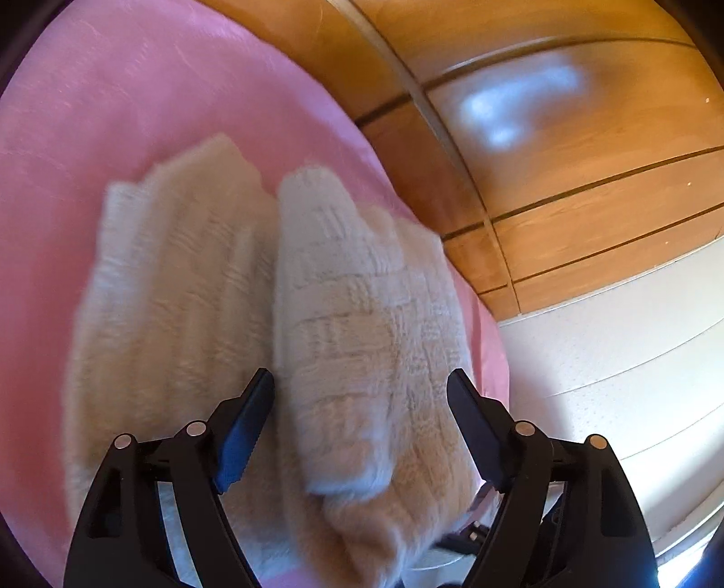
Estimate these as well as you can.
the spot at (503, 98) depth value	33.4 cm
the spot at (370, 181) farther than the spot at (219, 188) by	26.1 cm
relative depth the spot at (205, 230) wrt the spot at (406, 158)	-35.2 cm
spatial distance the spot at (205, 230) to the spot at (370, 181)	32.7 cm
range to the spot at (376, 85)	34.0 cm
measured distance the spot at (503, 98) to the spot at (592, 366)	118.1 cm
